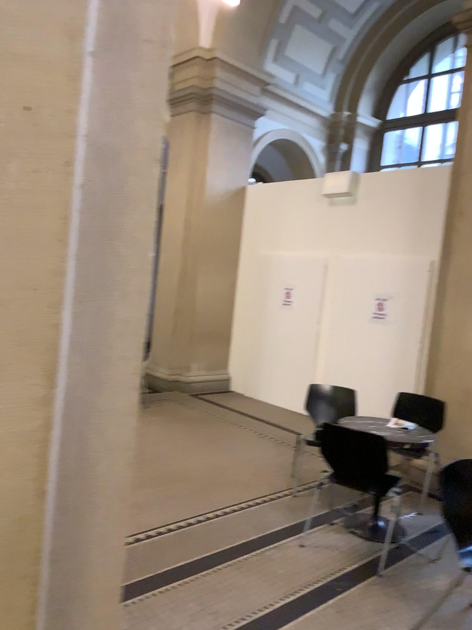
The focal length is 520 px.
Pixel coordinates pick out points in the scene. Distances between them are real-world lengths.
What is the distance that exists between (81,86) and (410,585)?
9.87 feet

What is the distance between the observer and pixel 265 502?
3924mm

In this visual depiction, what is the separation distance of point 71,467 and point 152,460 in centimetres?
337

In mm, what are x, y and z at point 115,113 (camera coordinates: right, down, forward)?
(-284, -466, 1224)

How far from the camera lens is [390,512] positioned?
3.29 m

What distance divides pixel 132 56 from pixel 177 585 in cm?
254

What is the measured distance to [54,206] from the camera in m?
1.05

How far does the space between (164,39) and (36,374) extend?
826mm

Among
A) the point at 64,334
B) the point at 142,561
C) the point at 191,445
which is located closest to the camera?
the point at 64,334

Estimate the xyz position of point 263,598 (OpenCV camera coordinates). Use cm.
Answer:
(13, 146, 269)

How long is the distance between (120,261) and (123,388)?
0.31 meters

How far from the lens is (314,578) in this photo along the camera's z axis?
293cm

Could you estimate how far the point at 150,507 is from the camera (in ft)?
11.9

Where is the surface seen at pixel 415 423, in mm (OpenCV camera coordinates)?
(1361, 839, 4000)

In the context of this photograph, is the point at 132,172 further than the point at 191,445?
No

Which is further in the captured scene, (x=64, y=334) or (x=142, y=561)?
(x=142, y=561)

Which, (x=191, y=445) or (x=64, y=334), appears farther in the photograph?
(x=191, y=445)

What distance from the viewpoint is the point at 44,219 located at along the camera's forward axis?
104cm

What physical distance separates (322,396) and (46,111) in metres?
3.83

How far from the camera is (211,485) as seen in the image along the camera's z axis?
411 cm

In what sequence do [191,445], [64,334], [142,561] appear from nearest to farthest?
[64,334] < [142,561] < [191,445]

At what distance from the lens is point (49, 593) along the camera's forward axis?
1.28 m

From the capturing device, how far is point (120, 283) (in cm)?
127
